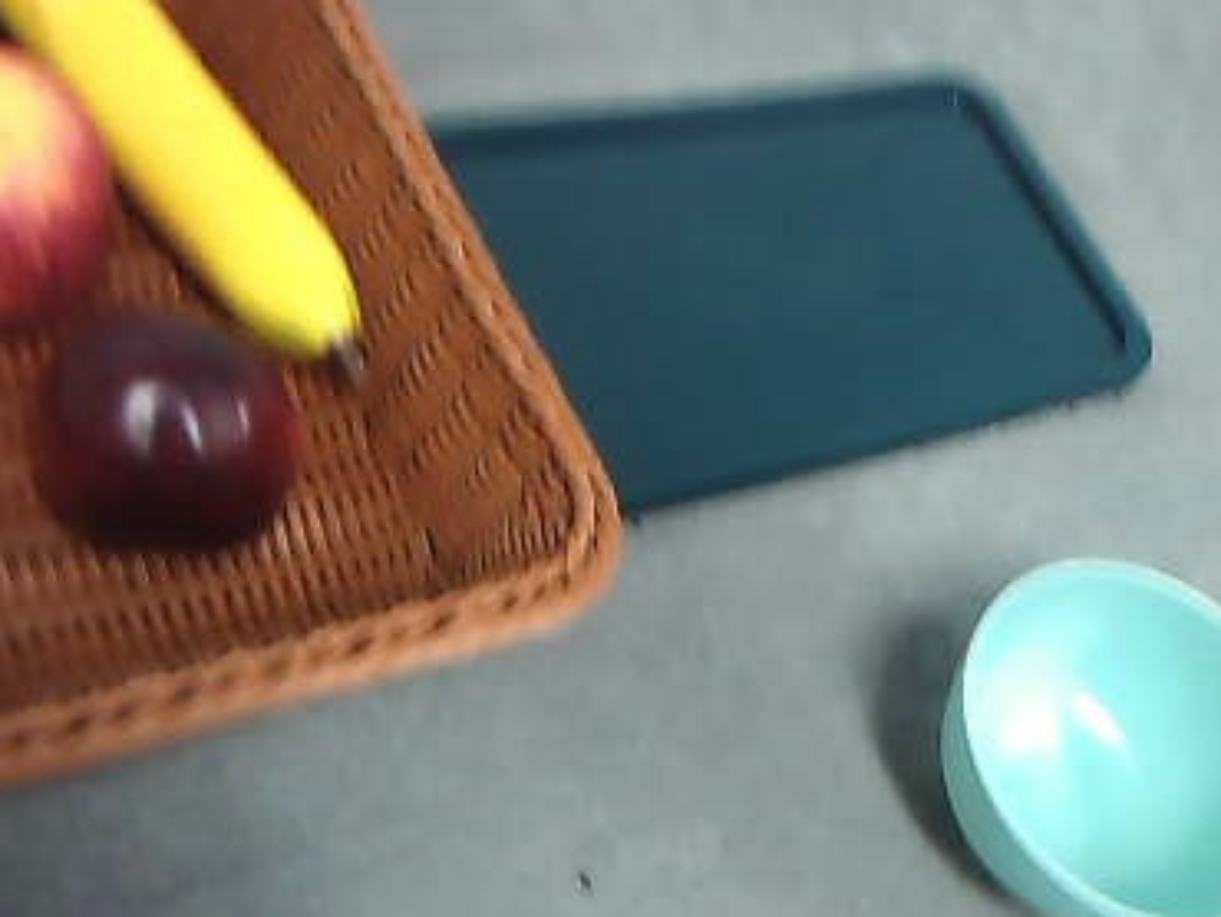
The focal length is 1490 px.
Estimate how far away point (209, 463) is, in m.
0.361
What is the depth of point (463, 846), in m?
0.407
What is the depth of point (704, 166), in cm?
56.2
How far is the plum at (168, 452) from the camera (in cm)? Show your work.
Real size ≈ 5.8 cm
Edge pixels: (168, 315), (168, 549)
Size in the image = 549 − 315 = 234 px
Distance = focal length × real size / size in the image = 1490 × 5.8 / 234 = 36.9 cm
